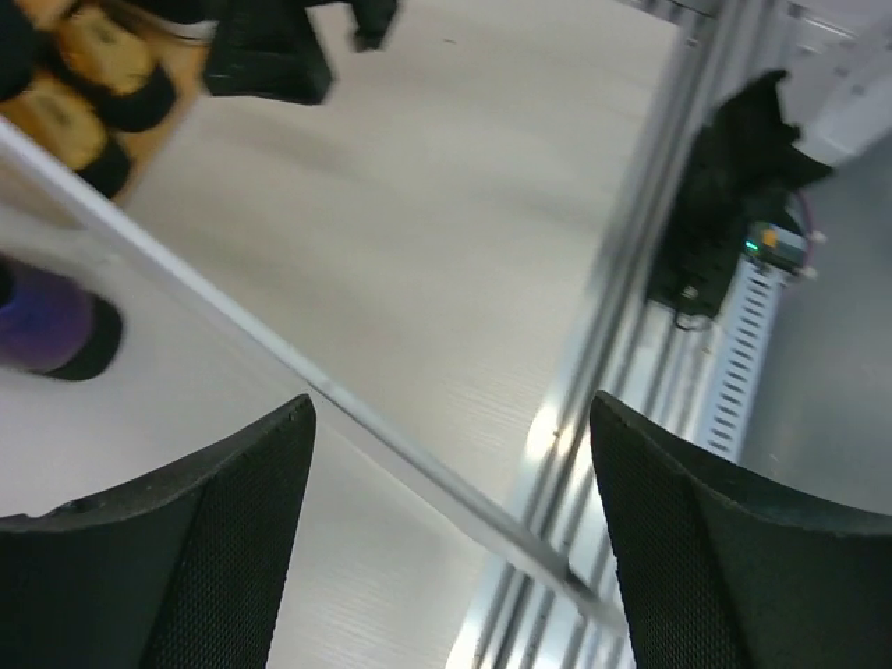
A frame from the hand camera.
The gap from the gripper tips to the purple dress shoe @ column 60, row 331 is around 35.6 centimetres.
